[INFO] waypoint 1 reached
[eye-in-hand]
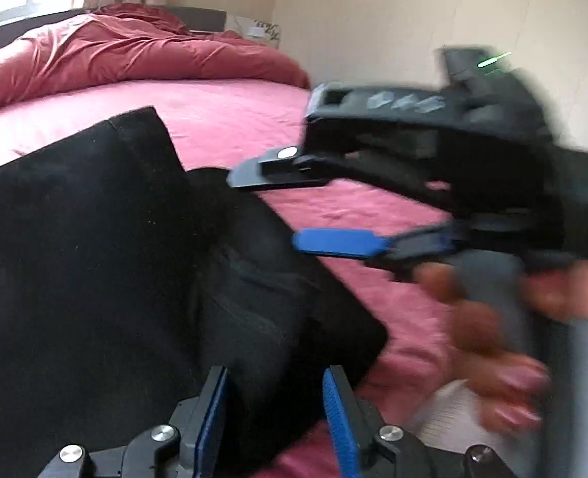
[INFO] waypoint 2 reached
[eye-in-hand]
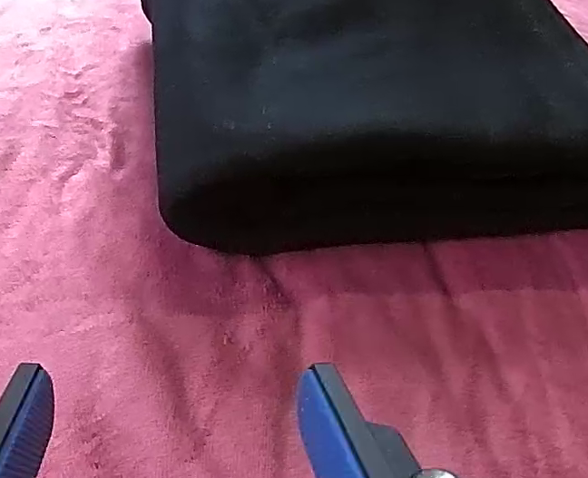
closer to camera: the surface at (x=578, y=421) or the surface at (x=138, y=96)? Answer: That's the surface at (x=578, y=421).
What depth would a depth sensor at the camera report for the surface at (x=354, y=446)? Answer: Roughly 0.093m.
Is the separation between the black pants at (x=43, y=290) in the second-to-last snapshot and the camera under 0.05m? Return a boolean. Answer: False
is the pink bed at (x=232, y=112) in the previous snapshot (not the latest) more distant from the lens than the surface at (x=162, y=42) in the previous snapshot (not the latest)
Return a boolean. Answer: False
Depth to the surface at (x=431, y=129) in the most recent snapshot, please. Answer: Its depth is about 0.249m.
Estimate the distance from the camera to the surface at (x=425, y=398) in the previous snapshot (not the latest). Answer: Depth: 0.206m.
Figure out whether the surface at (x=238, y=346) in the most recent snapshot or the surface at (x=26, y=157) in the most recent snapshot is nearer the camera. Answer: The closer one is the surface at (x=238, y=346) in the most recent snapshot.
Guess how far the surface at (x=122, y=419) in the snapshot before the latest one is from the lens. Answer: It's 0.093m away.
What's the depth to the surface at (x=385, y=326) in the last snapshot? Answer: Close to 0.260m.
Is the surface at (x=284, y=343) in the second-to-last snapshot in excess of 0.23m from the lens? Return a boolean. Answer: False
